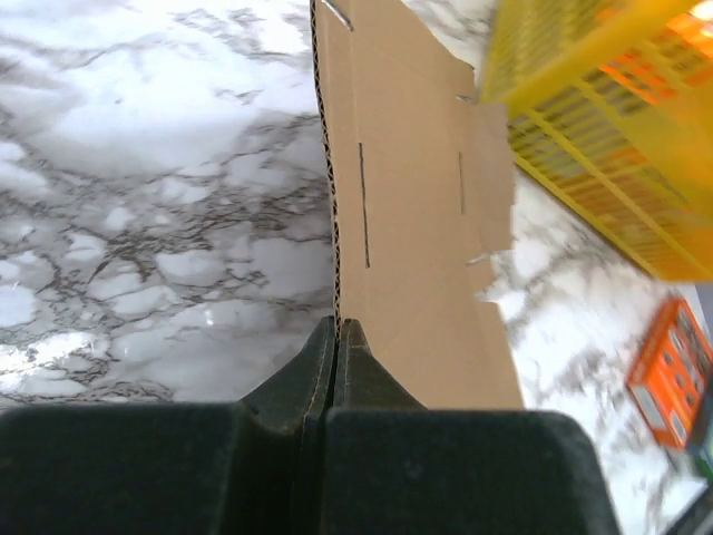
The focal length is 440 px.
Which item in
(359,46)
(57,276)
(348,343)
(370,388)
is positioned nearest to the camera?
(370,388)

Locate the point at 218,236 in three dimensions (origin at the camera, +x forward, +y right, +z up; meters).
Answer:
(0.277, -0.090, 0.023)

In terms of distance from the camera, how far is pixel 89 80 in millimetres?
254

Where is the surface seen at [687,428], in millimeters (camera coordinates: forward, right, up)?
(509, 388, -184)

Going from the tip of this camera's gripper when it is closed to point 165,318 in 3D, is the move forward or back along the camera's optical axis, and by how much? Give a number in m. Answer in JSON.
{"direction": "forward", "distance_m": 0.102}

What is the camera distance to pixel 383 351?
0.190 meters

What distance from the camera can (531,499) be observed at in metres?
0.029

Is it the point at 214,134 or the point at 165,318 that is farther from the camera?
the point at 214,134

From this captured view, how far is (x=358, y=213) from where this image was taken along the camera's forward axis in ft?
0.541

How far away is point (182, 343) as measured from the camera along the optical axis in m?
0.254

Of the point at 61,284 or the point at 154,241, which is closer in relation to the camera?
the point at 61,284

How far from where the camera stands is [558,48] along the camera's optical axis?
1.118 feet

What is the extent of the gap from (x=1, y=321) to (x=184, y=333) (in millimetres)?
86

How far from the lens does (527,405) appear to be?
403 mm

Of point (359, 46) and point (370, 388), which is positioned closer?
point (370, 388)

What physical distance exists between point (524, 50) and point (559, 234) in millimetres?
199

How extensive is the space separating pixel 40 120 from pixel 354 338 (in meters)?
0.232

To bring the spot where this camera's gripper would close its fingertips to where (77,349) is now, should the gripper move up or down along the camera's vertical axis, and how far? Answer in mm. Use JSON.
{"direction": "down", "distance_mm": 21}

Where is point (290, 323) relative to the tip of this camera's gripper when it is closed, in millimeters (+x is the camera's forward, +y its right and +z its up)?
(143, -40, -15)

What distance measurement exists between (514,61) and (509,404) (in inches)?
12.13

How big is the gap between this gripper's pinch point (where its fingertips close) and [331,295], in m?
0.165

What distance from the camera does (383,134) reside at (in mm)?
187

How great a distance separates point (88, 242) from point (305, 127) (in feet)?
0.557

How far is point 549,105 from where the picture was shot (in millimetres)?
366

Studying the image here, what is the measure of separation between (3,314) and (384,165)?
0.653 feet

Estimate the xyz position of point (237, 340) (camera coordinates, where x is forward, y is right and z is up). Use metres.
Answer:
(0.272, -0.076, -0.042)

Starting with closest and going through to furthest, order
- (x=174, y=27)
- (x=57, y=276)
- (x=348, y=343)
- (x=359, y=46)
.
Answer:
(x=348, y=343)
(x=359, y=46)
(x=57, y=276)
(x=174, y=27)
